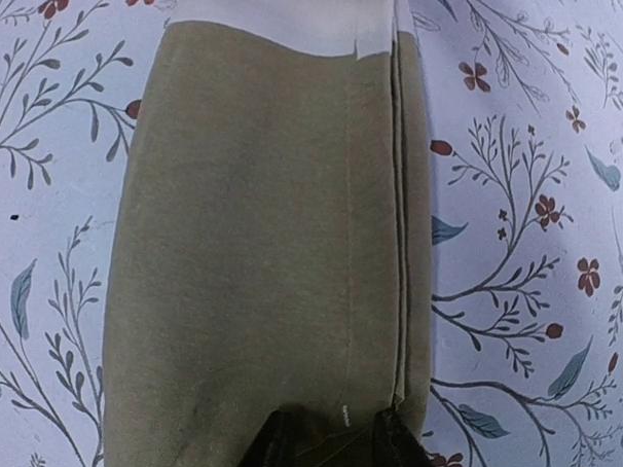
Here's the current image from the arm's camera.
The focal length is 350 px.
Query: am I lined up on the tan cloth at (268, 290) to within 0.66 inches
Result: Nope.
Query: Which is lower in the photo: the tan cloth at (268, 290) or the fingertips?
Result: The fingertips.
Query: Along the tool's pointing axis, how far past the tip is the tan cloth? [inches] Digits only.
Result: 0.8
